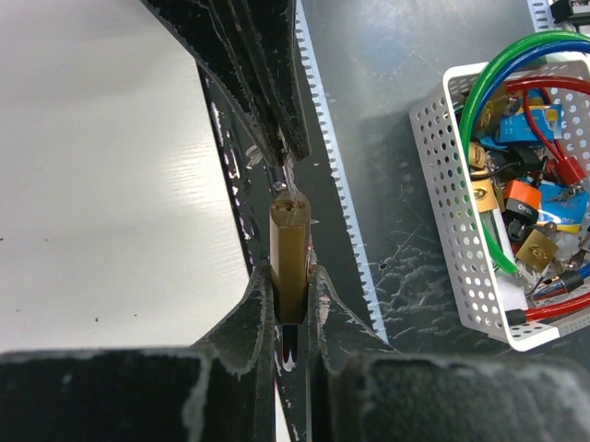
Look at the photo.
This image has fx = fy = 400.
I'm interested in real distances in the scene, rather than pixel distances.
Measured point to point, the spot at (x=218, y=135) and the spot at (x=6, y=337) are 27 cm apart.
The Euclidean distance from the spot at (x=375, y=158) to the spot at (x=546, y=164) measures 21 cm.
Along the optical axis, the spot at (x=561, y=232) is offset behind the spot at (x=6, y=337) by 14 cm.
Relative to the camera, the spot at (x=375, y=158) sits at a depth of 46 cm.
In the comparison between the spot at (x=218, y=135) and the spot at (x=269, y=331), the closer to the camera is the spot at (x=269, y=331).
